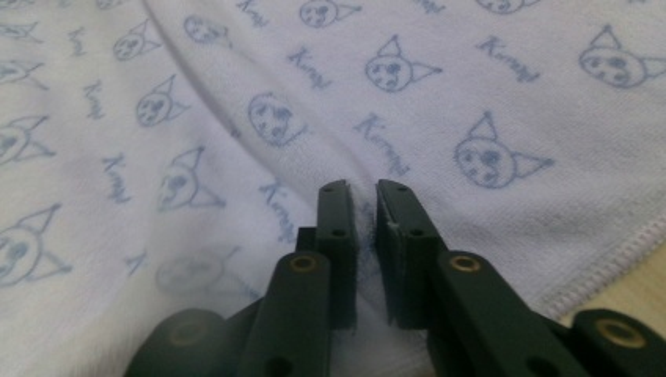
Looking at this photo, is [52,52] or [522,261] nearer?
[522,261]

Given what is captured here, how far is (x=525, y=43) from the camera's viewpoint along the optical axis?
0.457ft

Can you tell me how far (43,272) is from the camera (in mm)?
123

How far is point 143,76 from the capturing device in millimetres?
183

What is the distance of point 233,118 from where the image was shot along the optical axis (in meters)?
0.155

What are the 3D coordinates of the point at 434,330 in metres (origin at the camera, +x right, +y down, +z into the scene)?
(0.022, 0.030, 0.072)

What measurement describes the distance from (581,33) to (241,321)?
161 millimetres

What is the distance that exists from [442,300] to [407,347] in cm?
3.0

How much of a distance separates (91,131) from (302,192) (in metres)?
0.126

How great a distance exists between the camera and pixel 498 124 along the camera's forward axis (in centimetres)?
11.9

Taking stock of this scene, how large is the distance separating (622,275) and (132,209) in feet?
0.545

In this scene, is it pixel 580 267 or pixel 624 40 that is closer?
pixel 580 267

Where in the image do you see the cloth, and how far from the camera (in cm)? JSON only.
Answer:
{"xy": [314, 102], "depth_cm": 15.2}

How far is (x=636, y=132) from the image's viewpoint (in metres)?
0.103

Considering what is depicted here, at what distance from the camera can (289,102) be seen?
0.154 metres

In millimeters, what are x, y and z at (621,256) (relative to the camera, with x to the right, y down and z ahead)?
(77, 18, 90)

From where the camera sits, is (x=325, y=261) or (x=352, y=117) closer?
(x=325, y=261)

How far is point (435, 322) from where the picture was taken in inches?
2.82
